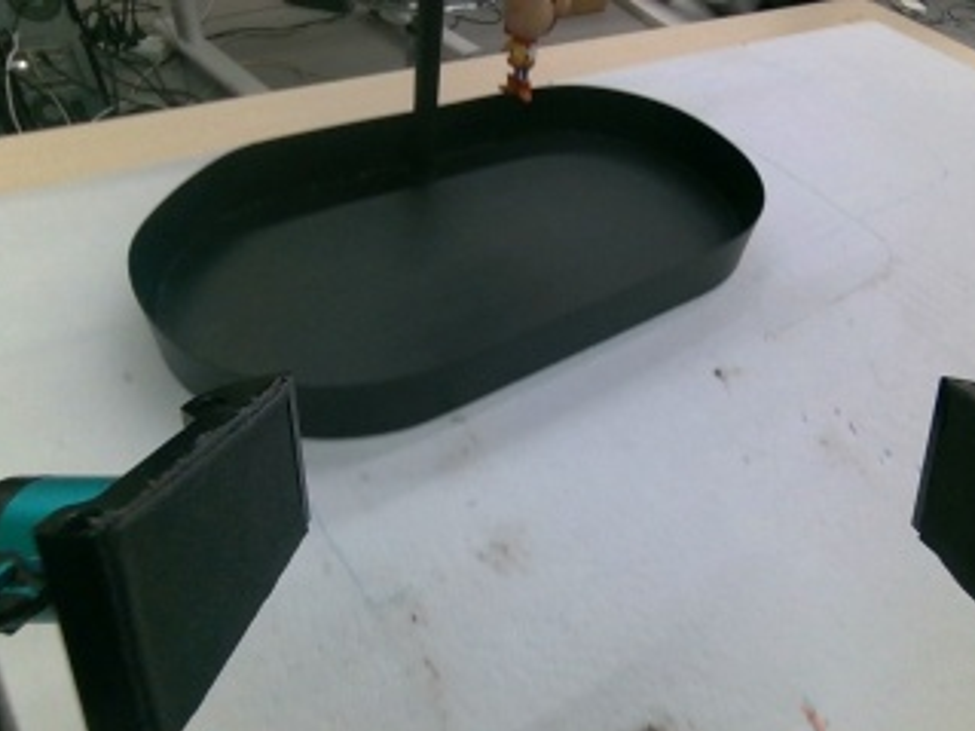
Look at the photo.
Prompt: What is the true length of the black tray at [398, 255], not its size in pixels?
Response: 11.4 in

